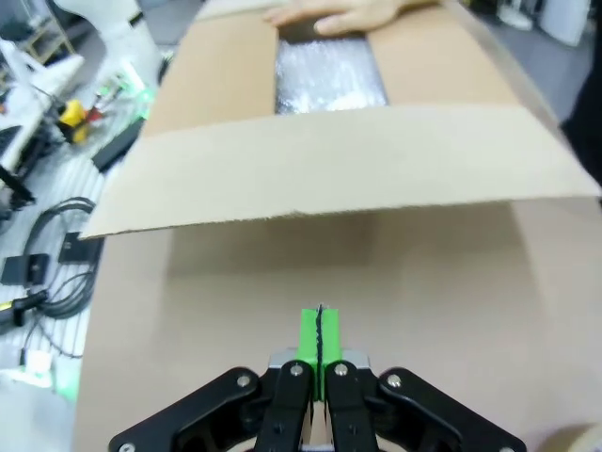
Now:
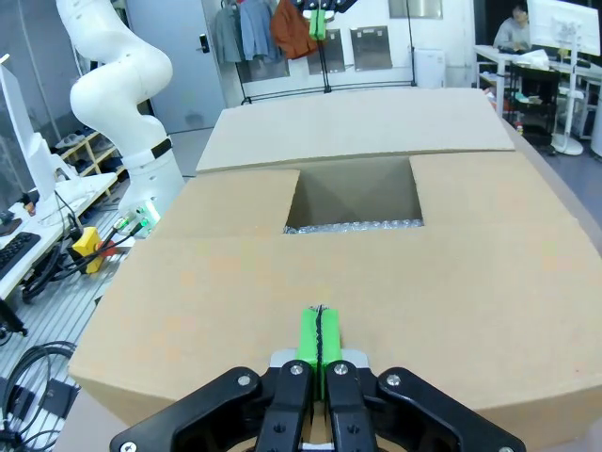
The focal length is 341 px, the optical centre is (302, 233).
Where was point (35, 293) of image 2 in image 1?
[28, 173]
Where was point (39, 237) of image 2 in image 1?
[21, 127]
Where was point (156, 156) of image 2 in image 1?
[132, 26]
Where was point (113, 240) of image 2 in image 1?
[97, 106]
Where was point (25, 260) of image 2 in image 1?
[12, 148]
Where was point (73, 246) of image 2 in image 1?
[62, 119]
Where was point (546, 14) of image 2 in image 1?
out of view
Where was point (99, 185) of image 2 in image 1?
[68, 69]
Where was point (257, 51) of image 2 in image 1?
out of view
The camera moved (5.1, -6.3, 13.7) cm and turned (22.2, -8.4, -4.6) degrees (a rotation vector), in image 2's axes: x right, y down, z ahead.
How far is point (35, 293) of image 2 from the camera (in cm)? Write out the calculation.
In image 1: (28, 173)
Lens distortion: too large to triangulate
Depth ≈ 60.2 cm
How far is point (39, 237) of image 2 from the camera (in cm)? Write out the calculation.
In image 1: (21, 127)
Lens distortion: too large to triangulate
Depth ≈ 72.7 cm
